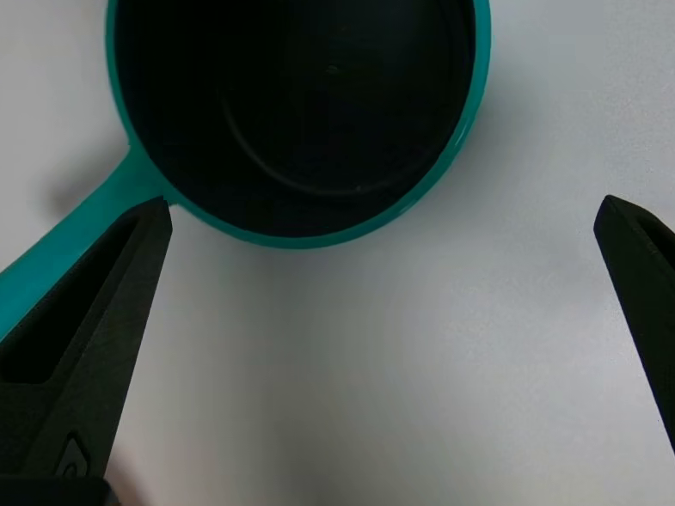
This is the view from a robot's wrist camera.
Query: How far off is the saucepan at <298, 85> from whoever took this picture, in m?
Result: 0.219 m
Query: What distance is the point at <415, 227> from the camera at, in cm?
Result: 22.4 cm
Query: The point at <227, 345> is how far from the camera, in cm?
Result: 25.8 cm
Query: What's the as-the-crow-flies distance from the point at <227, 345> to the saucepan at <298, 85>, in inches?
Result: 4.8 in
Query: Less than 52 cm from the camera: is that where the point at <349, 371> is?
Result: Yes
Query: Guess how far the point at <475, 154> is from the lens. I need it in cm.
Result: 21.2 cm
